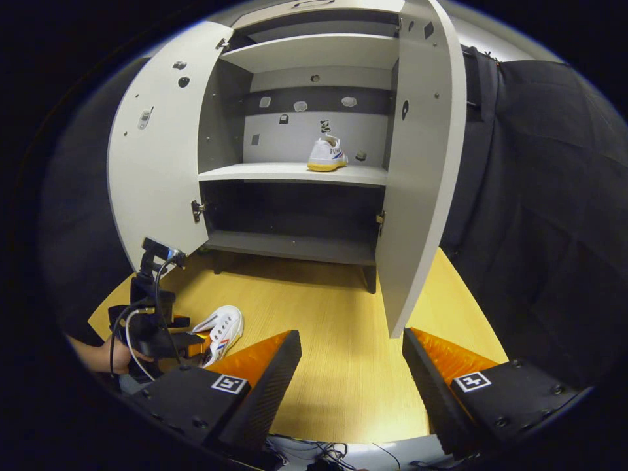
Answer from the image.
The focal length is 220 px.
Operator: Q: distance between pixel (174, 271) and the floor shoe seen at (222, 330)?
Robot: 0.396 m
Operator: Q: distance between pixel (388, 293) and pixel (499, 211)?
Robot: 0.808 m
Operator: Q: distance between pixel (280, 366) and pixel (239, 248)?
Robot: 0.452 m
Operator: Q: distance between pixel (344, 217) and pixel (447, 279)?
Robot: 0.430 m
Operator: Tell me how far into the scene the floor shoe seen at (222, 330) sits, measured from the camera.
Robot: 0.344 m
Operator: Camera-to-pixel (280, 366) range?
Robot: 0.097 m
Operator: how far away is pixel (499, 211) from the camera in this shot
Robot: 0.649 m
